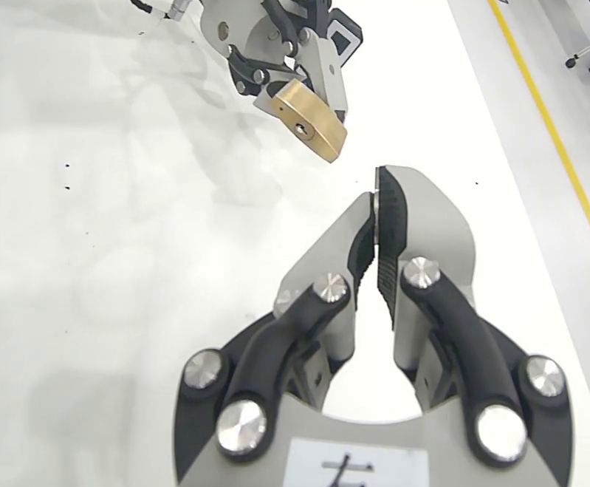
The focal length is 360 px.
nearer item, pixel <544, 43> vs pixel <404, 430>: pixel <404, 430>
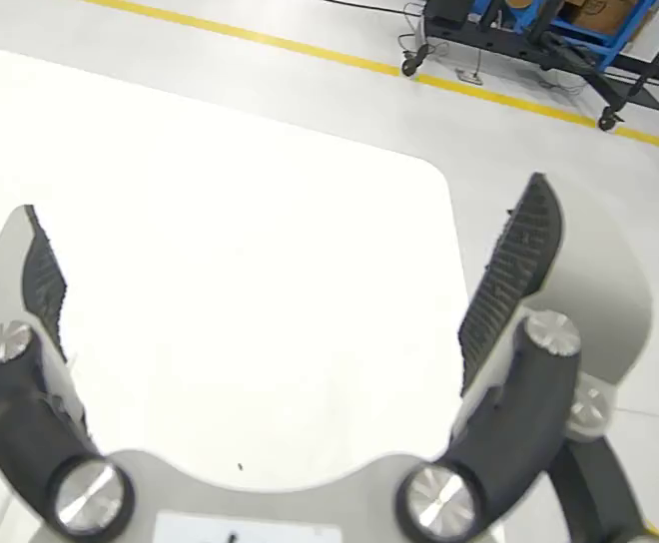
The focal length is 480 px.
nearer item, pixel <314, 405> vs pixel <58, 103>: pixel <314, 405>
